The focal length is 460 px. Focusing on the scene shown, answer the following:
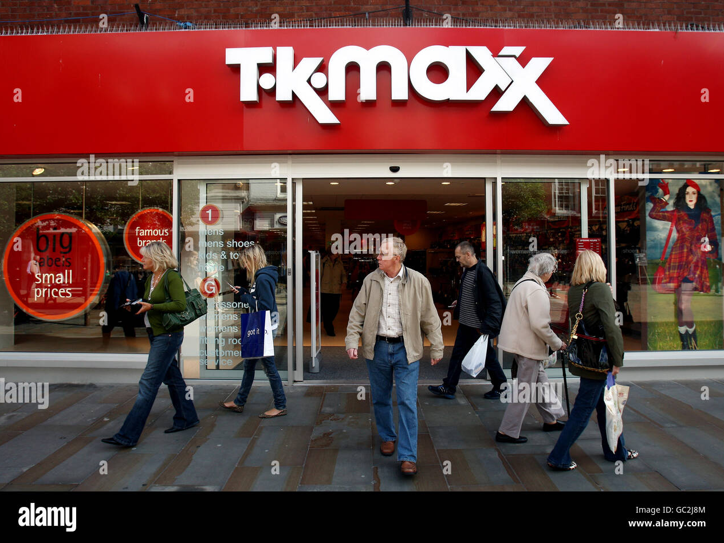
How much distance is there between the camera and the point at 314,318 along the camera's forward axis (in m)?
6.76

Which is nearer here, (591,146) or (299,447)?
(299,447)

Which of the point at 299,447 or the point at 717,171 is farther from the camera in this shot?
the point at 717,171

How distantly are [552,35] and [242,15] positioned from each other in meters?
4.37

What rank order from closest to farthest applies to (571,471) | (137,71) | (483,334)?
(571,471)
(483,334)
(137,71)

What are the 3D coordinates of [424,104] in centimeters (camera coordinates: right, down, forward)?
(82, -218, 605)

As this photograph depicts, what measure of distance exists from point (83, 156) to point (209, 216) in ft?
6.14

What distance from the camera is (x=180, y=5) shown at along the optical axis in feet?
22.5

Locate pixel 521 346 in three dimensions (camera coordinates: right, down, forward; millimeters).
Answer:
(1454, 686, 4231)

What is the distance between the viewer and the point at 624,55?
609cm

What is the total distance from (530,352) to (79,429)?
4.56m

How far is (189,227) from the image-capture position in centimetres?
655

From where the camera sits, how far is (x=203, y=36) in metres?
6.06

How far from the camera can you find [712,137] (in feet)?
20.2

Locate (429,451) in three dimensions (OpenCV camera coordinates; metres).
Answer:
(0.61, 1.64, 4.24)

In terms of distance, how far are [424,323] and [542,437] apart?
68.6 inches

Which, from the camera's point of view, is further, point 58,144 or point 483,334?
point 58,144

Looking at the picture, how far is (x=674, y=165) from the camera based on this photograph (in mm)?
6582

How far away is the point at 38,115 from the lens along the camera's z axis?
20.2 feet

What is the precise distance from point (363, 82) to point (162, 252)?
3.31m

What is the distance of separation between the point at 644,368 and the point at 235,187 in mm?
6197

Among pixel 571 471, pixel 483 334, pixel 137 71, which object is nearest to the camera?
pixel 571 471

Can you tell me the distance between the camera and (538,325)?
405 centimetres
